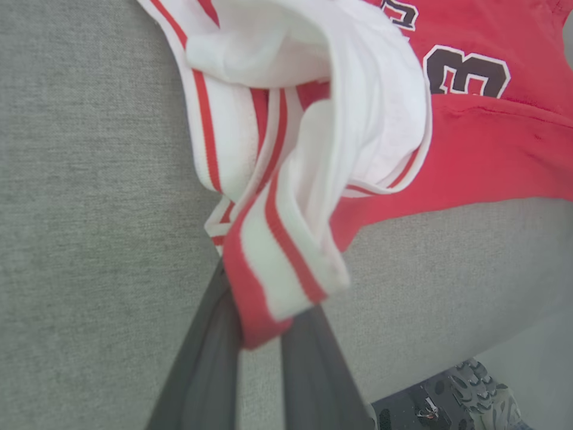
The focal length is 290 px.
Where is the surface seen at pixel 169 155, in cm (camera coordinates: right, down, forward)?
(-5.8, -3.0, 14.3)

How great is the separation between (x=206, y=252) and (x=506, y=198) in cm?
25.1

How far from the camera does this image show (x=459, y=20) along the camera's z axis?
0.217 metres

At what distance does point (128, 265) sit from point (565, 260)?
1.346 ft

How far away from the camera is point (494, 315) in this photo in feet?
0.885

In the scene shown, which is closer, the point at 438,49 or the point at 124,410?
the point at 124,410

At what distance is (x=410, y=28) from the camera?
0.645 ft

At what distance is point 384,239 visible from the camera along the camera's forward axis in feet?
0.664

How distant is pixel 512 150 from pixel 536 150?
0.026 metres

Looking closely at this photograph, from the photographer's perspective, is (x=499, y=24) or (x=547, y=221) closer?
(x=499, y=24)

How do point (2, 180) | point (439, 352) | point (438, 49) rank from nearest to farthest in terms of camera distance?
point (2, 180) < point (438, 49) < point (439, 352)

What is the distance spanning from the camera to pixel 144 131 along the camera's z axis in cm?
13.8

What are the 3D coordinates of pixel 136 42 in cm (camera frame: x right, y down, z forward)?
(-7.4, -8.5, 13.7)

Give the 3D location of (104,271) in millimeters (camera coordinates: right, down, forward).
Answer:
(-84, 26, 133)

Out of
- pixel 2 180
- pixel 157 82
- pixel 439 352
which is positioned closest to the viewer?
pixel 2 180

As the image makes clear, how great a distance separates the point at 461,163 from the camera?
0.716ft

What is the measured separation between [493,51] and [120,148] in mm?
274

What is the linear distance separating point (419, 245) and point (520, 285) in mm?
146

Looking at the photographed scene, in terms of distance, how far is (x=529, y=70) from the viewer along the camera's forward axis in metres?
0.245

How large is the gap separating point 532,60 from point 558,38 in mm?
76

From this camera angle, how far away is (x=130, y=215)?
0.448ft

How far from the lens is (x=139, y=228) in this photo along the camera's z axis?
13.8cm

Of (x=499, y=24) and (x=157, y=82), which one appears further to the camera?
(x=499, y=24)
